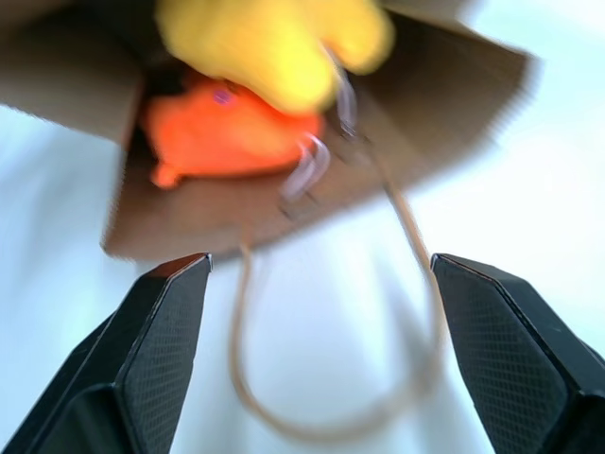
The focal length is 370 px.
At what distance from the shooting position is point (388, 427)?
0.116 metres

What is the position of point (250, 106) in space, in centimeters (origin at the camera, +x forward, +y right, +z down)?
(16.2, -2.0, -5.2)

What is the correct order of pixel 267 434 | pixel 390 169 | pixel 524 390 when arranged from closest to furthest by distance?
pixel 524 390, pixel 267 434, pixel 390 169

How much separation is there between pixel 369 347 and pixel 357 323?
1.1 cm

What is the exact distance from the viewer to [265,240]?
0.588 feet

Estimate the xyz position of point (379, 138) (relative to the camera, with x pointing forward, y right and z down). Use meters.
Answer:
(0.183, 0.041, -0.043)

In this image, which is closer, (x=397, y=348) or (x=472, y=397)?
(x=472, y=397)

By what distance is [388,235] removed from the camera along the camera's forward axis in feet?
0.528

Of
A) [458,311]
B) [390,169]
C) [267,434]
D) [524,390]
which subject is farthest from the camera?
[390,169]

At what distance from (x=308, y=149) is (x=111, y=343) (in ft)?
0.427

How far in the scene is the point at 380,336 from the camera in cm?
13.7

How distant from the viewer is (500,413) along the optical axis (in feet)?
0.232

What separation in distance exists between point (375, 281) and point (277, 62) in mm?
94

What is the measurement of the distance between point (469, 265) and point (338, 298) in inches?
2.82

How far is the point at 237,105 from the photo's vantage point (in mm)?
161

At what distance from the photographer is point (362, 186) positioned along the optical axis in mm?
172

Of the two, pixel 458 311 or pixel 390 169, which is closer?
pixel 458 311

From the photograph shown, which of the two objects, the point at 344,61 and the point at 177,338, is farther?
the point at 344,61

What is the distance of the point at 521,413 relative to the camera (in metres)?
0.065

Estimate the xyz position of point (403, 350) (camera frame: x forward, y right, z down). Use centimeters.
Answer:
(13.1, 3.8, 4.4)

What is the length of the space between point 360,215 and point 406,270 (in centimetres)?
3.5

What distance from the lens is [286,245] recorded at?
17.4cm

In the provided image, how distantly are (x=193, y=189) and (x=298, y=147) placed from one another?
6.2 centimetres
